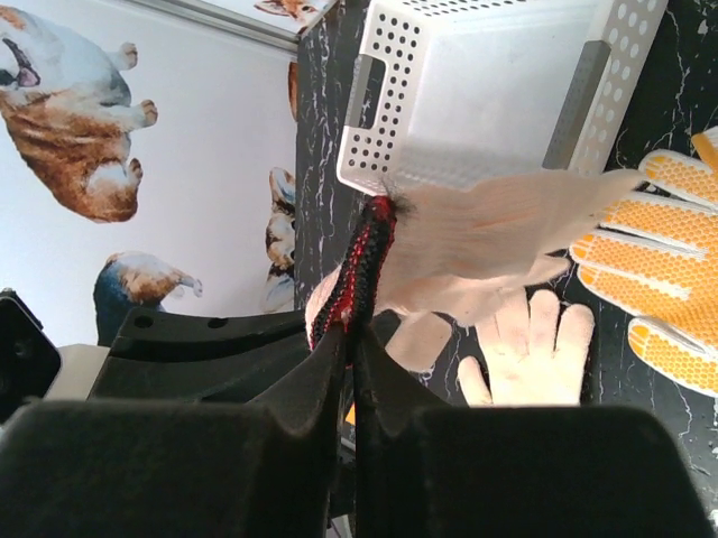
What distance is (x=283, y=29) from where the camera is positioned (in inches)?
34.54

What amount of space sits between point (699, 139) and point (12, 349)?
37.6 cm

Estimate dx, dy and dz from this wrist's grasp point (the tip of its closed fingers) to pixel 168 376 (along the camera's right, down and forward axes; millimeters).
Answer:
(-75, 22, 28)

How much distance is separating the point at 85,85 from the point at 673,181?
2.701 ft

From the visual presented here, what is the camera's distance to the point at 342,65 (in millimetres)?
702

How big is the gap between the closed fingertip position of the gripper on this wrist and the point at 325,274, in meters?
0.587

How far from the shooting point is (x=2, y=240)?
2.138ft

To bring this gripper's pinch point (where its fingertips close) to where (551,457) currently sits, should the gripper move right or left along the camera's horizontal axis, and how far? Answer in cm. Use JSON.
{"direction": "right", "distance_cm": 1.6}

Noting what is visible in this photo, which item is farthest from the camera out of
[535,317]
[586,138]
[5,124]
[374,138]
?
[5,124]

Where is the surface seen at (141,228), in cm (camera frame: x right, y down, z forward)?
(-37.7, -7.9, 75.8)

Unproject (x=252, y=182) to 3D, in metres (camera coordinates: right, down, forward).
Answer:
(-0.211, -0.182, 0.870)

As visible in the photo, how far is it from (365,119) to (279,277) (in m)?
0.386

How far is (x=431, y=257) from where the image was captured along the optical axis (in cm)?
16.7

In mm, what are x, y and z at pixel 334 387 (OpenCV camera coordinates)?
(-5, 23, 90)

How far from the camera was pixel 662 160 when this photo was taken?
0.984 ft

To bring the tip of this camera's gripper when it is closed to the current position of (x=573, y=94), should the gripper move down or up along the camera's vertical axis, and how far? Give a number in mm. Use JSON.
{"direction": "up", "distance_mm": 133}

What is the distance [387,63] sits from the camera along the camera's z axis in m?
0.507

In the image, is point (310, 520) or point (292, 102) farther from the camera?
point (292, 102)

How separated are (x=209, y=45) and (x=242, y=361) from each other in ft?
2.734

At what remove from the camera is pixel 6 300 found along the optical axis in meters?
0.175

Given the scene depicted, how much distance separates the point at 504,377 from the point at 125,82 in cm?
76.4

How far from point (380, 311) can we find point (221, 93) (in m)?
0.808

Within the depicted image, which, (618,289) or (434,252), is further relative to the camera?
(618,289)

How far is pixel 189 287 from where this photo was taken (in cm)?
79.9

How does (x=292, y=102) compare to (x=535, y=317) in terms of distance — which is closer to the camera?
(x=535, y=317)

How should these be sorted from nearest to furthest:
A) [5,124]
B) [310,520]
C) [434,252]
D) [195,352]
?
1. [310,520]
2. [434,252]
3. [195,352]
4. [5,124]

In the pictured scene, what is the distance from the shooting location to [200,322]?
7.86 inches
